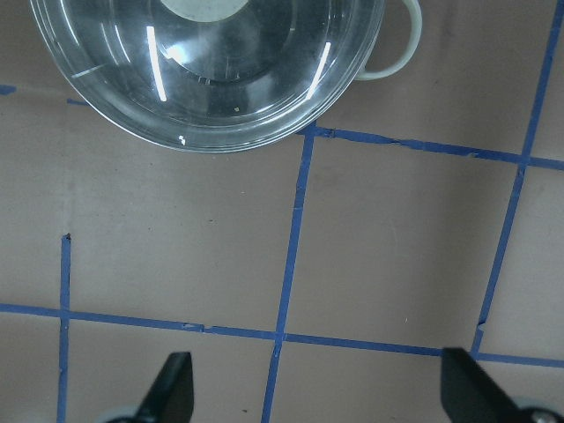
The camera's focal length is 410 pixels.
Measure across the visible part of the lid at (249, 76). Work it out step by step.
Actual size: about 23.0 cm
Edge pixels: (63, 76), (385, 76)
Size in the image = 385 - 63 = 322 px
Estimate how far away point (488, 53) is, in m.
0.418
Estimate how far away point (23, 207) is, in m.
0.433
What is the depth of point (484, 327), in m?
0.485
